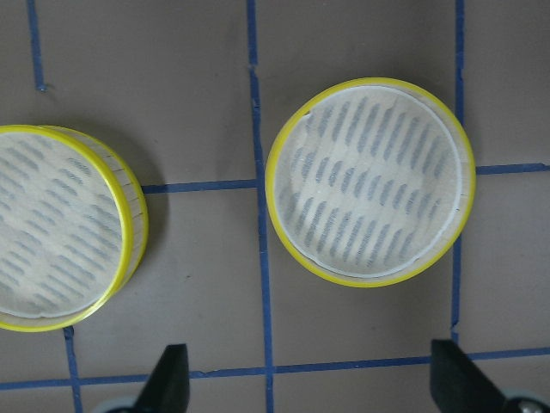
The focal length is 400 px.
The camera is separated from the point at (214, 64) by 45.7 cm.
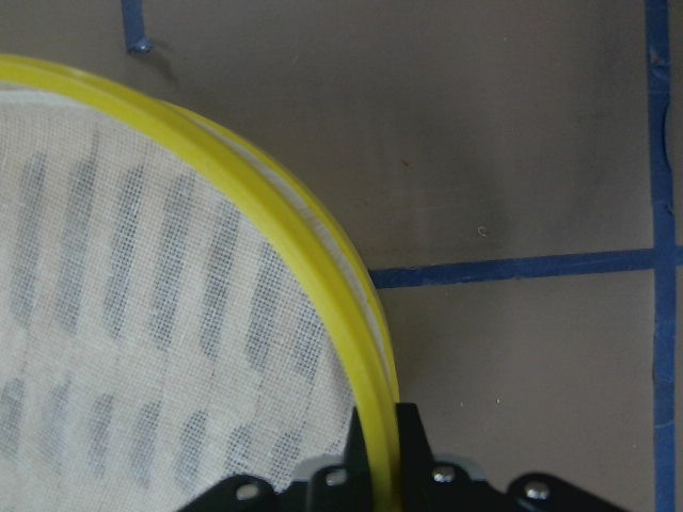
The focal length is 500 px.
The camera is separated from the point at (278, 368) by 15.3 cm.
